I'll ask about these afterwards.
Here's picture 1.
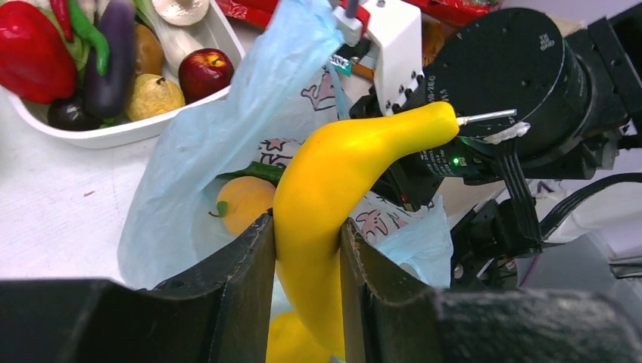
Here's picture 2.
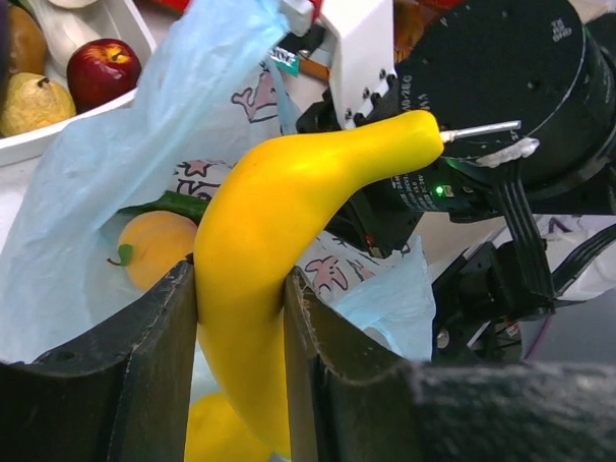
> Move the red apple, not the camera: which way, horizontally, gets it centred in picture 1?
right
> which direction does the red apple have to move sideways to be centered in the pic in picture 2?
right
